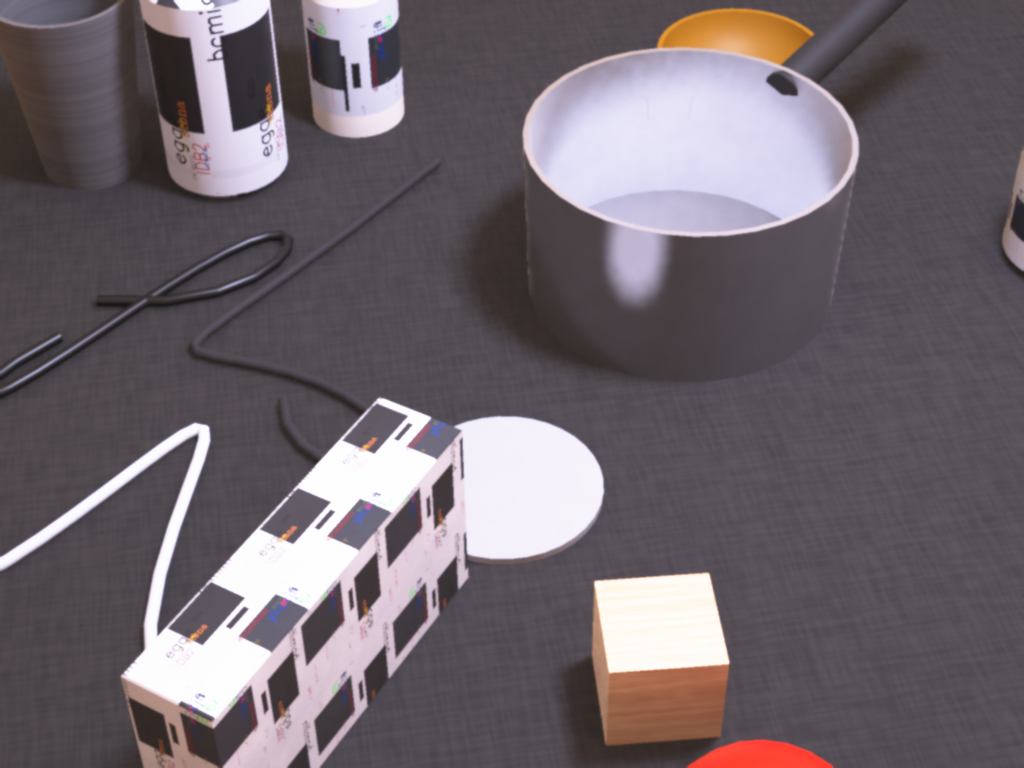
The z-distance from the camera to the coaster located at column 526, row 489 is 81.9 centimetres.
In the comparison between the box located at column 311, row 605 and the pot located at column 695, row 176, the closer to the camera is the box.
Weighing pixel column 565, row 484 against pixel column 143, row 68 for camera distance, the nearer is pixel column 565, row 484.
Measured from the camera, pixel column 721, row 223 is 97.3 centimetres away.
The estimated depth of pixel column 158, row 176 from the camera is 101.9 centimetres.
Looking through the camera, pixel column 871, row 126 is about 105.1 centimetres away.
Pixel column 165, row 46 is at a depth of 93.4 centimetres.
